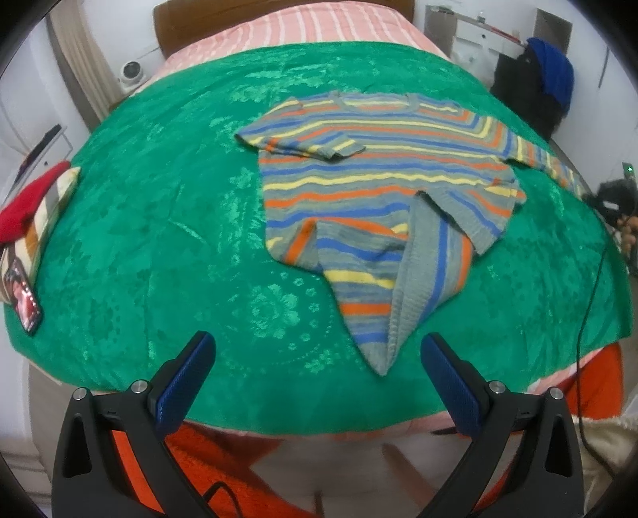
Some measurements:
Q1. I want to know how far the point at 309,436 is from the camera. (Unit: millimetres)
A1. 169

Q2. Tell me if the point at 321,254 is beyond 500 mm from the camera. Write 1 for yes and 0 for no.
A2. 0

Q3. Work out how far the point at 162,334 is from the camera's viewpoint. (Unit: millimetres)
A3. 208

